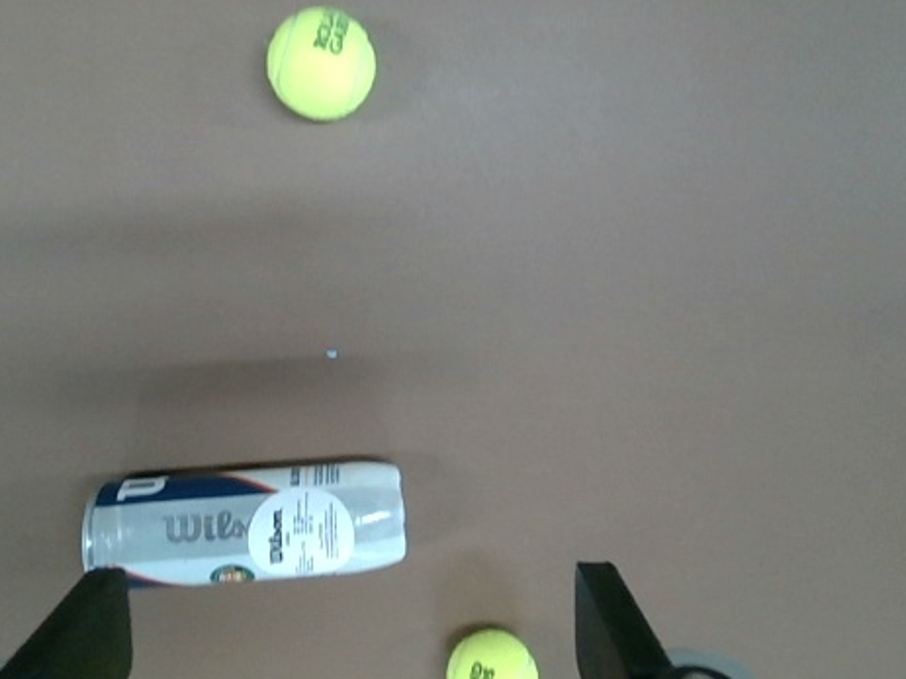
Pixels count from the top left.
The approach depth from the fingertips to the ball at pixel column 323, row 63 is about 0.314 m.
The lateral offset of the ball at pixel column 323, row 63 from the gripper fingertips is 0.034 m left.
In the end effector's frame, the ball at pixel column 323, row 63's up/down displacement from the approach line is 0.167 m up.
